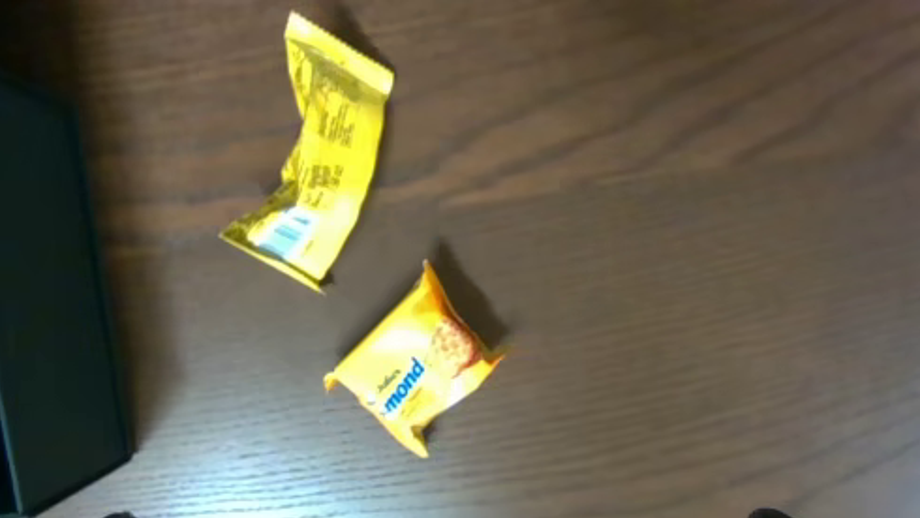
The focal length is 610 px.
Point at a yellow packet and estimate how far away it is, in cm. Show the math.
Location: (295, 233)
Edges: (277, 268), (346, 45)
Apparent size = √((346 - 277)² + (268 - 45)²) = 233 px
Physical size ≈ 10.6 cm
Depth = focal length × physical size / apparent size = 610 × 10.6 / 233 = 27.8 cm
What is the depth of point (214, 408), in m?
0.310
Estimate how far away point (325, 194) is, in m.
0.265
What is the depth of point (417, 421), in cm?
28.3
